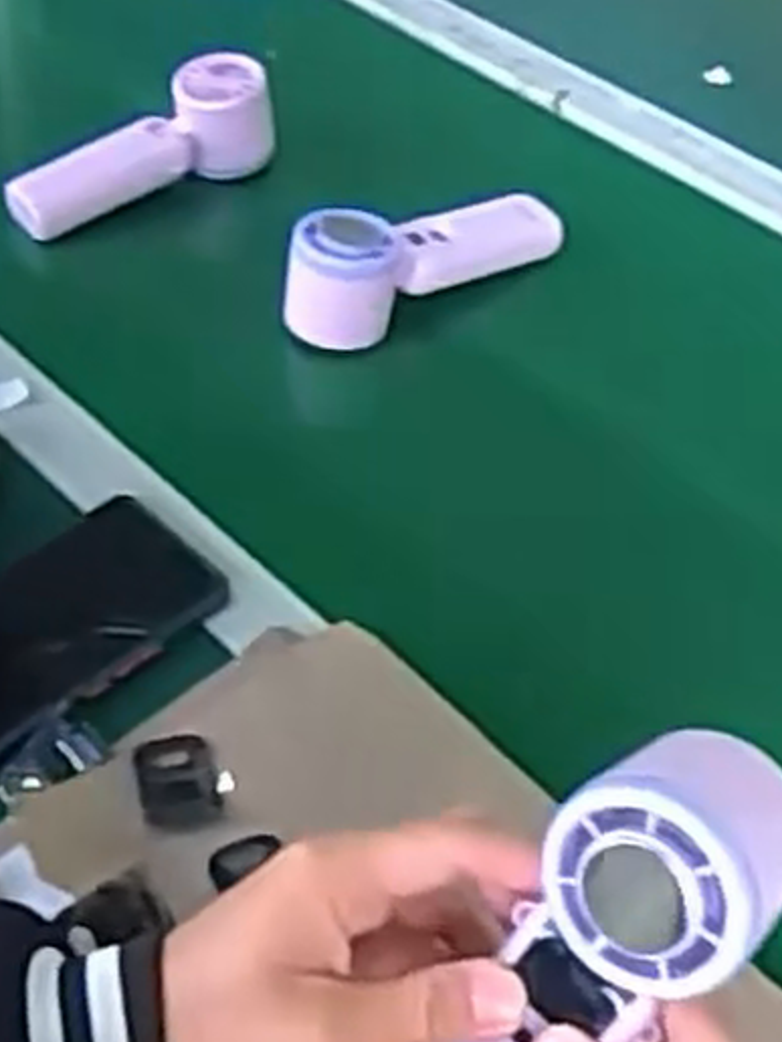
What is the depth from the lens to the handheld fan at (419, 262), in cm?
80.4
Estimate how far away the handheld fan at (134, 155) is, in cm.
87.7
